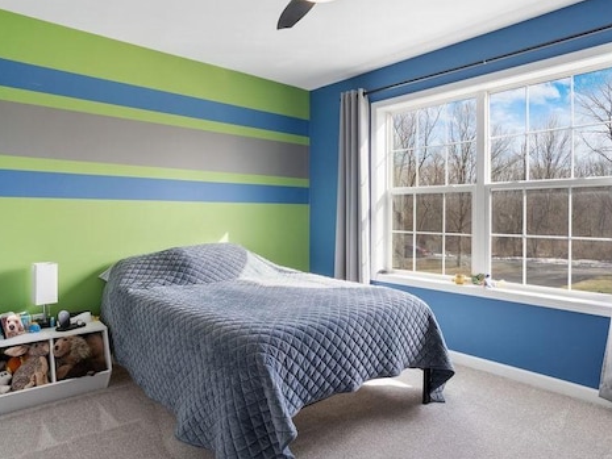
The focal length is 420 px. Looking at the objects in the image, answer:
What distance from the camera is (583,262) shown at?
280 cm

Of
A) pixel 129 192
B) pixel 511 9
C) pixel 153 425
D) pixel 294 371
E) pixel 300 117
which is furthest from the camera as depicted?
pixel 300 117

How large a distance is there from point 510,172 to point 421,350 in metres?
1.57

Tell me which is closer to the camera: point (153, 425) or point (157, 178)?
point (153, 425)

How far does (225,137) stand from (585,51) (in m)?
2.79

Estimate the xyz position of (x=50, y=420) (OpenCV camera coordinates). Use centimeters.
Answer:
(-142, 106, 238)

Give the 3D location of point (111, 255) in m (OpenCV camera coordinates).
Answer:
(-1.49, 0.20, 3.24)

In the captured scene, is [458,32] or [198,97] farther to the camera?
[198,97]

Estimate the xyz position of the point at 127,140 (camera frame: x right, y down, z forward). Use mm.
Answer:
(-1406, -705, 3284)

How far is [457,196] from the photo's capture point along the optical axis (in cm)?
343

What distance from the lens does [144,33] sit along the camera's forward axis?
3091 mm

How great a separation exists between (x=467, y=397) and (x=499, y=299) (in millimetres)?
766

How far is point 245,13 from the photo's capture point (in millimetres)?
2798

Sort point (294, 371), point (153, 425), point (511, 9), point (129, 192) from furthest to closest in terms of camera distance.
point (129, 192)
point (511, 9)
point (153, 425)
point (294, 371)

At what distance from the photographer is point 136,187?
3.34 metres

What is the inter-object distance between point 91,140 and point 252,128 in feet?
4.73

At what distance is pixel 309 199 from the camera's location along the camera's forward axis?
452 centimetres

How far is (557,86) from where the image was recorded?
2895mm

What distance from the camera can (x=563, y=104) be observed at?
287cm

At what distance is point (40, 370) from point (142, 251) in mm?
1097

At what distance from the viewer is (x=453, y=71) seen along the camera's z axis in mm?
3236

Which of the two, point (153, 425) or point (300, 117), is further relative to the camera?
point (300, 117)

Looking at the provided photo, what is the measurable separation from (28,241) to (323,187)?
2.60m
